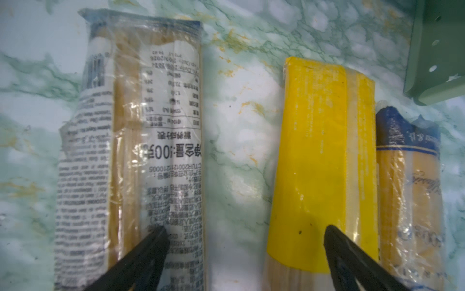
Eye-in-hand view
(1) From the camera's view, which way would the barcode label located at column 94, row 69 have to be slid to move it away from the gripper, right or left? Format: JSON
Solution: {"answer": "left"}
(2) Moving leftward in the image from the barcode label located at column 94, row 69, is the gripper heading toward or away from the white label located at column 170, row 73? Format: JSON
Solution: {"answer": "away from"}
(3) When adding a border on one side to centre the yellow-topped bag located at column 325, row 183, which side gets the border, left or right? Format: JSON
Solution: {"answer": "right"}
(4) Would the NumPy slice img[:, img.shape[1] // 2:] include the yellow-topped bag located at column 325, row 183? Format: JSON
Solution: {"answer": "yes"}
